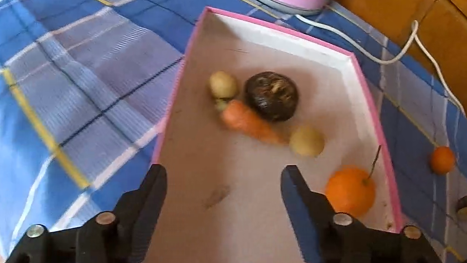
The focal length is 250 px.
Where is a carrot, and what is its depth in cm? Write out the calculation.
Position in the image: (249, 124)
Endpoints: (225, 106), (270, 143)
Apparent size = √((270 - 225)² + (143 - 106)²) = 58 px
Physical size ≈ 4.5 cm
Distance from the camera = focal length · physical size / apparent size = 250 · 4.5 / 58 = 19.4 cm
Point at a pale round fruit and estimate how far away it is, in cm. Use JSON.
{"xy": [307, 141], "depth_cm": 18.6}
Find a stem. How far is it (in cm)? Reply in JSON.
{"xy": [375, 161], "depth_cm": 18.2}
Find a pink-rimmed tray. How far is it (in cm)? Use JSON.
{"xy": [333, 118], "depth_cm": 23.1}
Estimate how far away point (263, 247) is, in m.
0.14
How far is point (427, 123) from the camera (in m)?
0.29
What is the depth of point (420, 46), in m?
0.35
